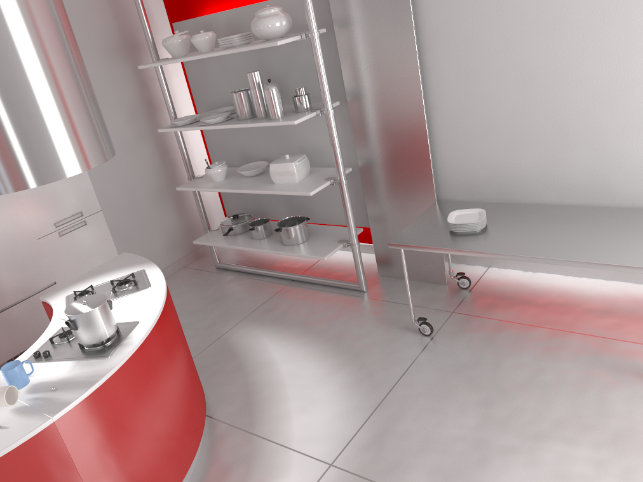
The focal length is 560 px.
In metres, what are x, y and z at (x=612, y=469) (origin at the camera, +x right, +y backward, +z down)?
(1.28, -2.48, 1.01)

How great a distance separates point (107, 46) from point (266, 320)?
8.86 feet

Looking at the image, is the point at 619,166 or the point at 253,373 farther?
the point at 253,373

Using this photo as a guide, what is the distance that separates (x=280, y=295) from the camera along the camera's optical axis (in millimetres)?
4630

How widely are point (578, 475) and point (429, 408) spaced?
0.81 m

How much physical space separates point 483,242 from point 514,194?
646mm

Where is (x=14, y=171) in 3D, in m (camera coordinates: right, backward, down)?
(-1.25, -2.29, -0.28)

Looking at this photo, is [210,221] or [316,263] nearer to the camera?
[316,263]

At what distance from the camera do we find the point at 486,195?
381 centimetres

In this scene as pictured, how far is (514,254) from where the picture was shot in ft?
9.93

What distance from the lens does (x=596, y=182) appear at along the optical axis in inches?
132

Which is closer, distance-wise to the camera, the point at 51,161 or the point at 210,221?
the point at 51,161

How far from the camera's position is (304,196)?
480 centimetres

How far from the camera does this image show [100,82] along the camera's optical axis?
4767mm

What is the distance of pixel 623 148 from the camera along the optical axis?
10.5 feet

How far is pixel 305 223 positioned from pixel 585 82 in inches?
86.8

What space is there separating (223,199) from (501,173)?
9.00ft

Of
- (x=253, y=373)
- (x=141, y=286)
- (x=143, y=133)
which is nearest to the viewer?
(x=141, y=286)

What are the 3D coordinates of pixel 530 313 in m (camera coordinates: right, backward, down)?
(1.37, -3.69, 0.47)

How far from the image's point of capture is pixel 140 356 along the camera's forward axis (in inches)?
101

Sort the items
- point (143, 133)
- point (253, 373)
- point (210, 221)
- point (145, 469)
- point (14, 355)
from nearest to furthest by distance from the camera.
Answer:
point (145, 469) → point (253, 373) → point (14, 355) → point (143, 133) → point (210, 221)

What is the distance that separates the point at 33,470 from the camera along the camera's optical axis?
6.94 feet

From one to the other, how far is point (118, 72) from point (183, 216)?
146 cm
